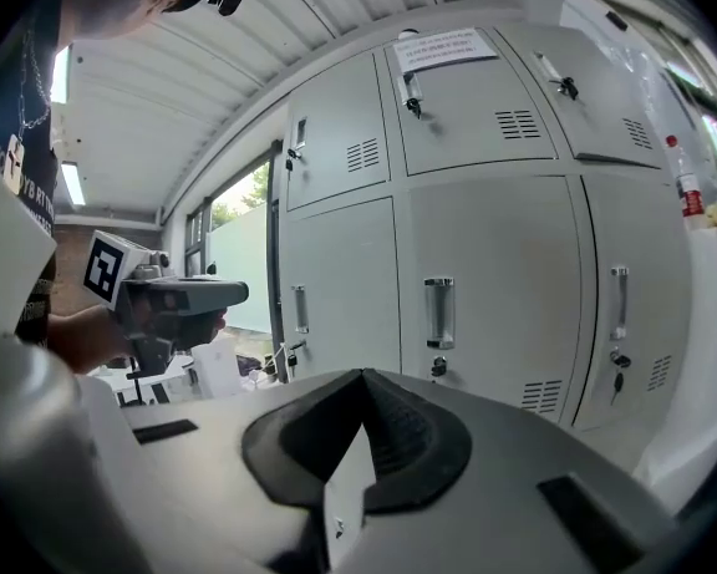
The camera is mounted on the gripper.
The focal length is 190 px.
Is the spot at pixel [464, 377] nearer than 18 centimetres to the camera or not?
no

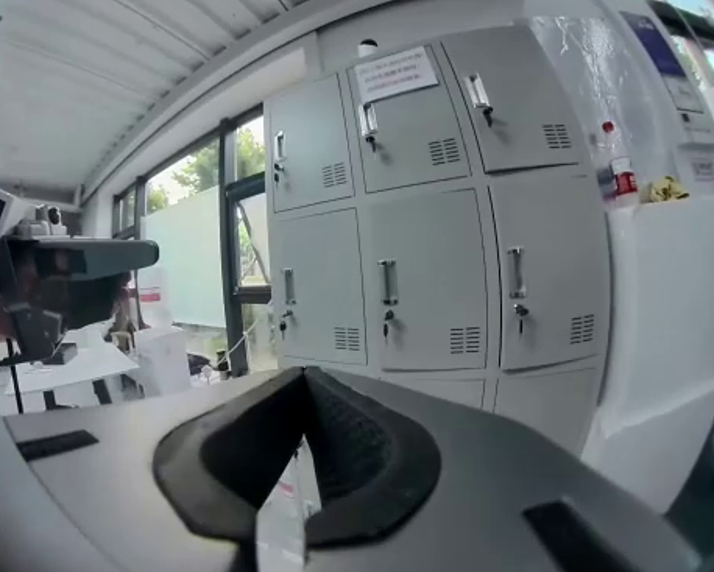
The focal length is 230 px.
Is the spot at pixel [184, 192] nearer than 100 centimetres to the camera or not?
no

